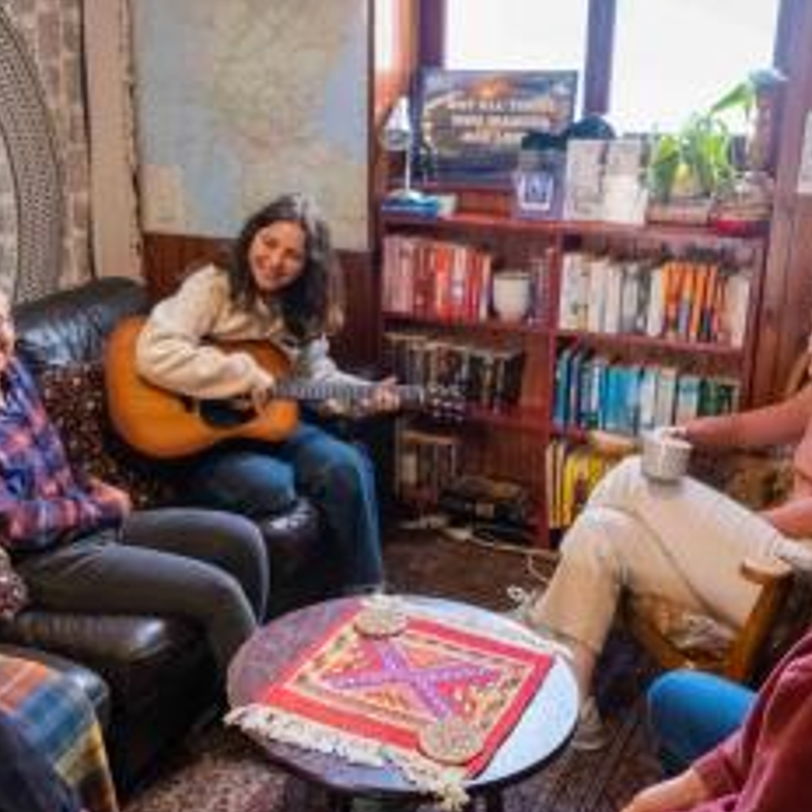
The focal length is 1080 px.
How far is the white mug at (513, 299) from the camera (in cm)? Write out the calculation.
Endpoints: (510, 269), (510, 323)
True span ~ 15.9 cm
Apparent span = 323 - 269 = 54 px
Depth = focal length * true span / apparent span = 1080 * 15.9 / 54 = 318.0 cm
